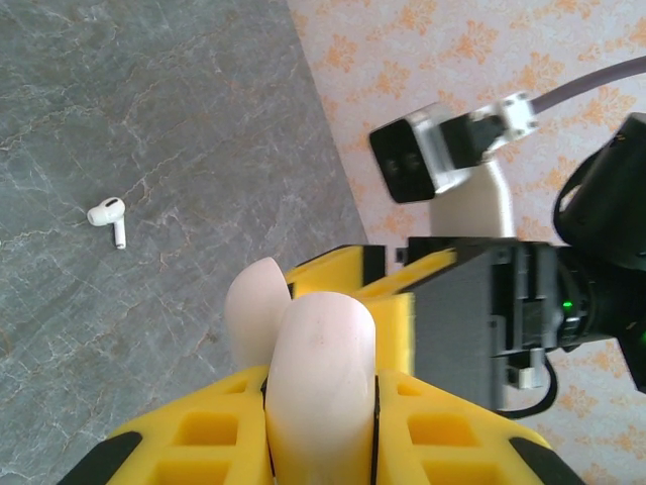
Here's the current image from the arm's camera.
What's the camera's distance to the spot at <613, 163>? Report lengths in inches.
7.2 in

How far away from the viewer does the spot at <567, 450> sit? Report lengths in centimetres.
66.3 cm

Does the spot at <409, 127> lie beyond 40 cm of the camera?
No

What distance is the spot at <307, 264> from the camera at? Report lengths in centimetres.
21.8 cm

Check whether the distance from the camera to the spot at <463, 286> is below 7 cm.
No

